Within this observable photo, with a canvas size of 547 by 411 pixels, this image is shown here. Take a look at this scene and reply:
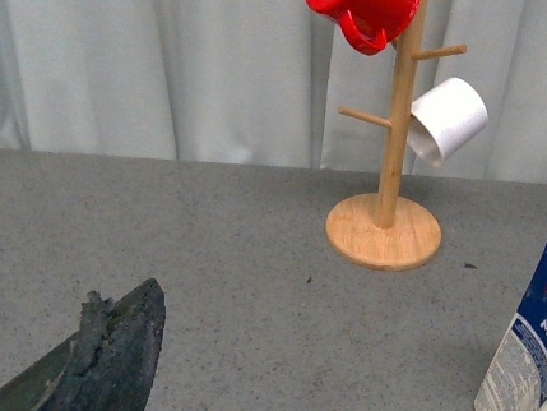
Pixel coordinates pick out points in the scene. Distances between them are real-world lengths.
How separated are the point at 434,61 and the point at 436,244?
0.218 m

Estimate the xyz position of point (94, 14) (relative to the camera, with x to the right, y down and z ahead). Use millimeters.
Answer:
(-207, -222, 614)

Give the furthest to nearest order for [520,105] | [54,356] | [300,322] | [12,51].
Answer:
1. [12,51]
2. [520,105]
3. [300,322]
4. [54,356]

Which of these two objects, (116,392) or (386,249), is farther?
(386,249)

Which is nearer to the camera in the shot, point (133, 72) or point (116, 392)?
point (116, 392)

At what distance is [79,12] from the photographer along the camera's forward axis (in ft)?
2.016

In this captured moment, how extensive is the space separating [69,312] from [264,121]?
12.83 inches

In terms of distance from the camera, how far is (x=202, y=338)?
0.452 metres

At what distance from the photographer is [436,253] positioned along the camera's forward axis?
1.788 feet

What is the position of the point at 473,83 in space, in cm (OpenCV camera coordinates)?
(24.1, -14.7, 59.1)

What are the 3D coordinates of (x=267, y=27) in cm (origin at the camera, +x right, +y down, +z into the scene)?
(-0.7, -20.7, 59.6)

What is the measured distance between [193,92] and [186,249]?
0.226m

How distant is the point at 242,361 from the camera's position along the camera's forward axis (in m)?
0.430

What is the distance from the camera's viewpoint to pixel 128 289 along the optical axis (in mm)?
505

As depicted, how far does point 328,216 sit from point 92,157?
0.344m

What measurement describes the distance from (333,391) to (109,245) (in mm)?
291

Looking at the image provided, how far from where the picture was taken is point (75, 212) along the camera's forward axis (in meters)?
0.610

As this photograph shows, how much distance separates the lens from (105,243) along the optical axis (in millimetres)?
565

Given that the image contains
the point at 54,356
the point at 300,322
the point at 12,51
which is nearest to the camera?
the point at 54,356

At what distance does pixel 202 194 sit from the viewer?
0.642m

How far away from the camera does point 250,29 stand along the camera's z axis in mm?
600

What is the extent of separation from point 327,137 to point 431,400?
14.54 inches

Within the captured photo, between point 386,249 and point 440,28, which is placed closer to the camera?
point 386,249
